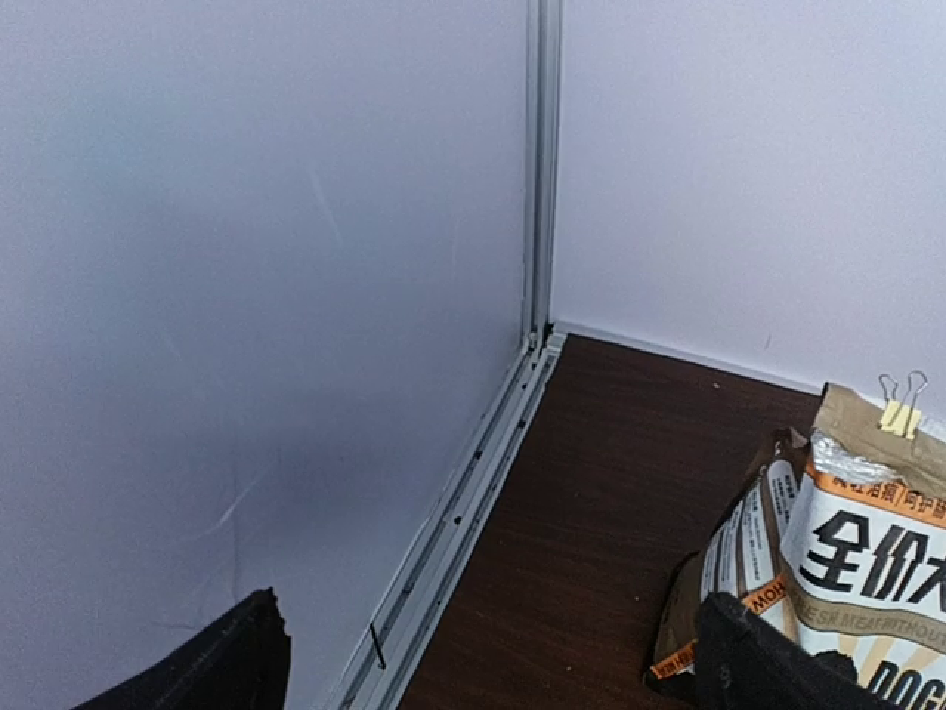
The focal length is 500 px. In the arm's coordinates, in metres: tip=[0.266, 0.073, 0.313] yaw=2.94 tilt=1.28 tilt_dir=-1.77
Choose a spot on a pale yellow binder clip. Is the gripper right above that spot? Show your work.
Pale yellow binder clip: at (897, 420)
Where the gripper would land: below the picture
Gap right in the picture: about 0.201 m
Gap up in the picture: about 0.091 m
Picture right, in the arm's axes = (cos(yaw), sin(yaw)) = (cos(2.94), sin(2.94)) = (-0.980, 0.200)
Picture up, in the arm's axes = (-sin(yaw), cos(yaw)) = (-0.200, -0.980)
Move = gap right * picture right + gap up * picture up = 0.201 * (-0.980, 0.200) + 0.091 * (-0.200, -0.980) = (-0.215, -0.049) m
Target = tip + move = (0.266, 0.073) + (-0.215, -0.049) = (0.051, 0.024) m
Distance to move = sqrt((-0.215)^2 + (-0.049)^2) = 0.221 m
Lined up (within 0.02 m)? 0.221 >= 0.02, so no
